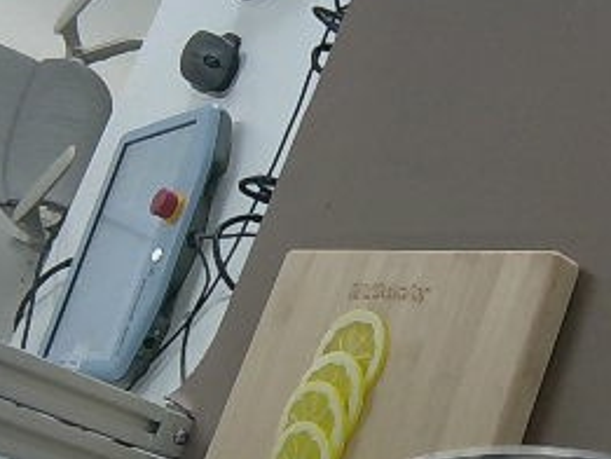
Relative to the point at <502, 359>, the point at <169, 17> is further back by 96.3 cm.
Judging by eye, the point at <55, 174> is 204.6 cm from the camera.
Depth comparison of the point at <551, 261> and the point at <485, 134>: the farther is the point at <485, 134>.
In this image, the depth of the point at <417, 97> is roughly 68.7 cm.
The distance between the camera and the point at <460, 29> comes out to 68.2 cm.
Straight-line distance, the point at <460, 29> to the point at <417, 97>: 4.9 cm.
